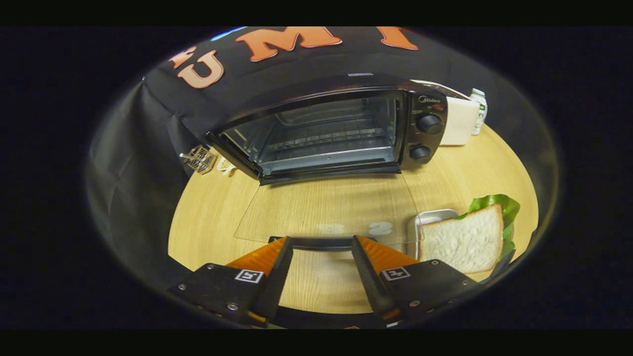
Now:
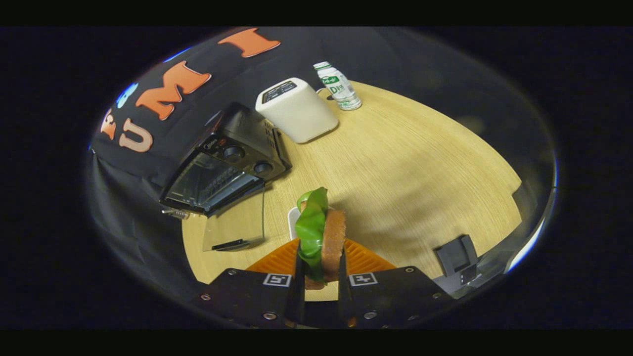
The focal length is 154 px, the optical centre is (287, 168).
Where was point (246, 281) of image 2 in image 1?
on the gripper
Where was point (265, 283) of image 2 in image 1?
on the gripper
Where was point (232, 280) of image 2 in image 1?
on the gripper
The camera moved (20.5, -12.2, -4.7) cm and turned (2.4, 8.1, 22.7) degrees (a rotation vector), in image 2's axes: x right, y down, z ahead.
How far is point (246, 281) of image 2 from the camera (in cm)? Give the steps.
In image 1: it moves with the camera, so can't triangulate
Depth ≈ 6.7 cm
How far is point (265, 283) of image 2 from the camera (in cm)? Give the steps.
In image 1: it moves with the camera, so can't triangulate
Depth ≈ 6.7 cm
